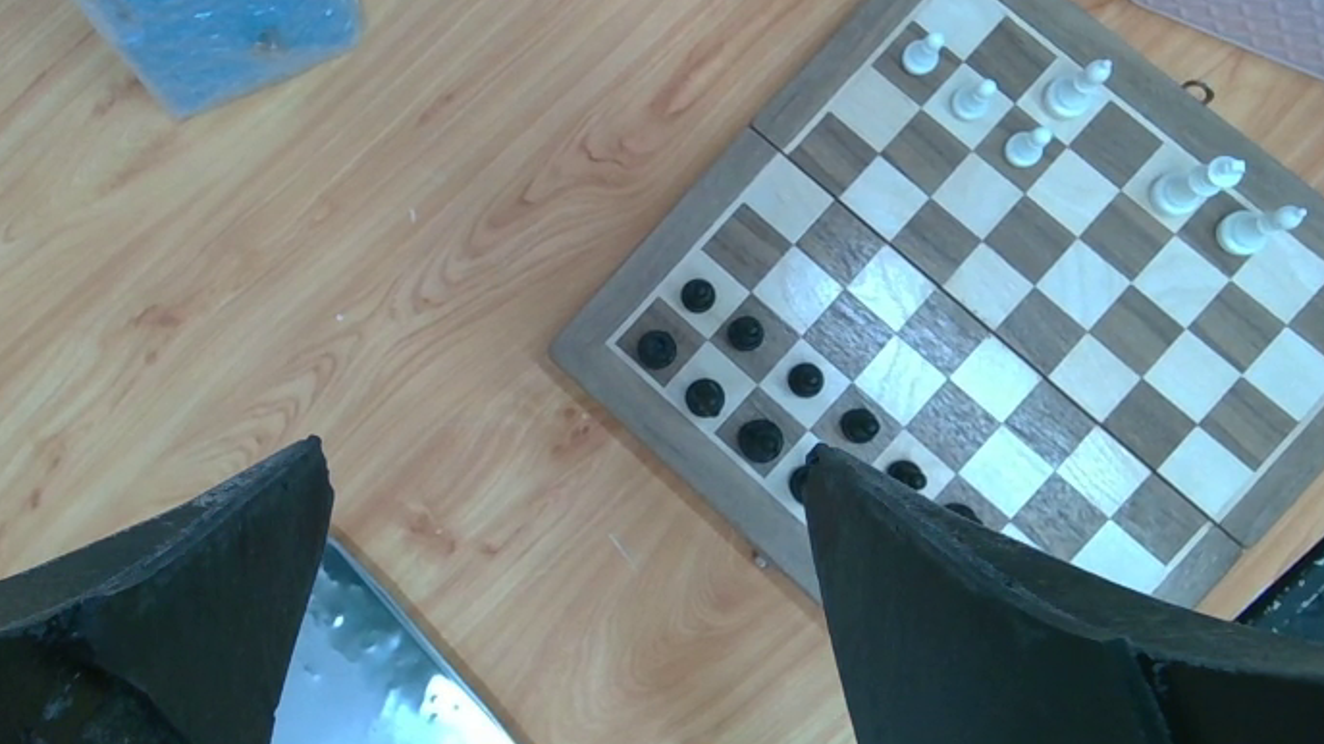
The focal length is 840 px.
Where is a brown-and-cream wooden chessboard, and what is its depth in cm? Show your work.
Pixel: (1112, 376)
Edges: (757, 117), (1240, 549)
Apparent size = √((1240 − 757)² + (549 − 117)²) = 648 px
Real size ≈ 28.6 cm
Depth = focal length × real size / apparent size = 840 × 28.6 / 648 = 37.1 cm
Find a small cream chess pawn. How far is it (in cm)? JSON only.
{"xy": [1247, 226], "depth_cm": 36.3}
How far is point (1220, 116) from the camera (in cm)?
37.6
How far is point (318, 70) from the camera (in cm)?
43.9
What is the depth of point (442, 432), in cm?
41.9
